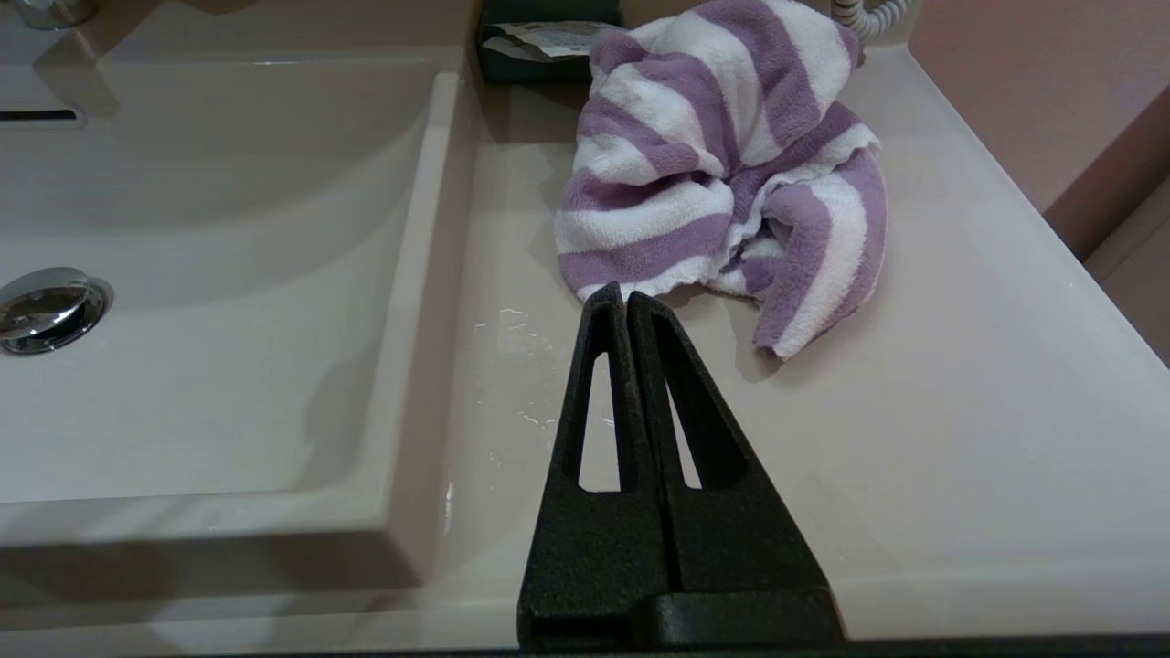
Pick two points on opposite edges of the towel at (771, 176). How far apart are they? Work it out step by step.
Actual size ~ 16.7 cm
Endpoints: (576, 136), (886, 200)
Apparent size = sqrt((886 - 576)**2 + (200 - 136)**2) = 317 px
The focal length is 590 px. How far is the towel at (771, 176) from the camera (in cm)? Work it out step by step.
Distance from the camera = focal length * actual size / apparent size = 590 * 16.7 / 317 = 31.1 cm
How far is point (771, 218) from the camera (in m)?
0.318
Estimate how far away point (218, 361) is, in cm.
35.2
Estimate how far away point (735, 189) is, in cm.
32.9
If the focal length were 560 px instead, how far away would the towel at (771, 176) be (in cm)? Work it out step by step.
Distance from the camera = focal length * actual size / apparent size = 560 * 16.7 / 317 = 29.5 cm
